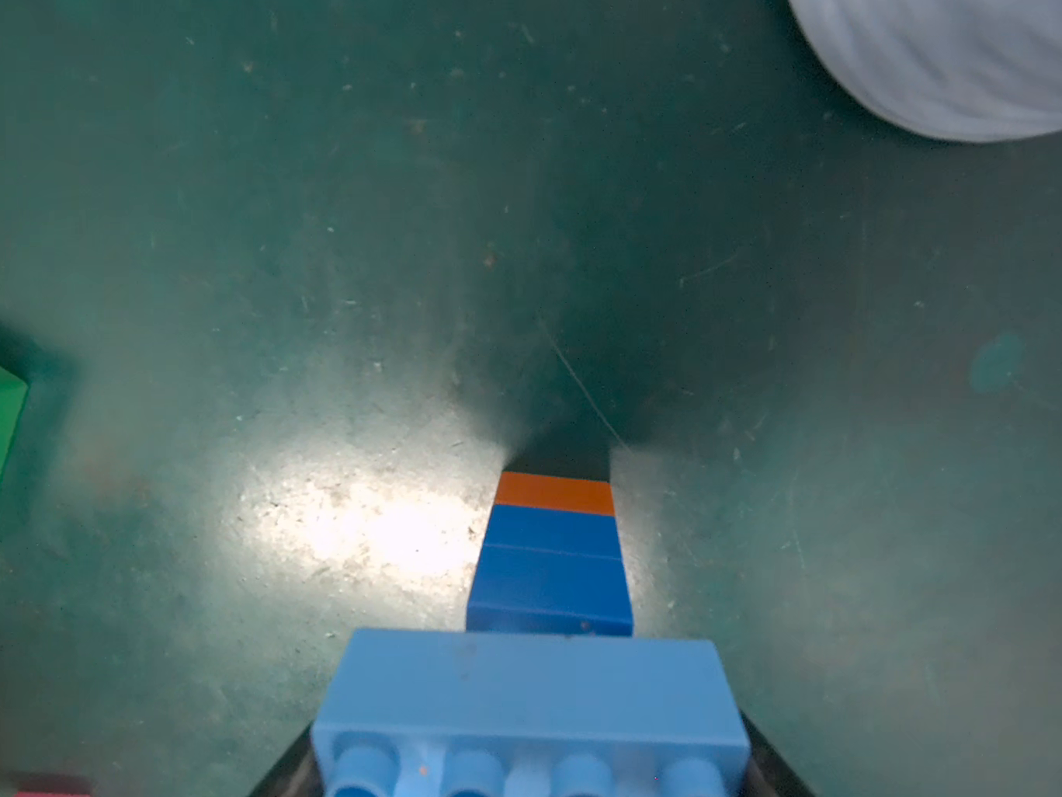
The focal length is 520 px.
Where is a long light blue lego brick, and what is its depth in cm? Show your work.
Position in the image: (432, 699)
Edges: (317, 760), (741, 777)
Apparent size = sqrt((741 - 317)**2 + (777 - 760)**2) = 424 px
Actual size ~ 6.3 cm
Depth = focal length * actual size / apparent size = 520 * 6.3 / 424 = 7.7 cm
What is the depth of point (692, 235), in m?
0.131
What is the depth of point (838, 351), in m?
0.136
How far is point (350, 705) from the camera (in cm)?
7.9
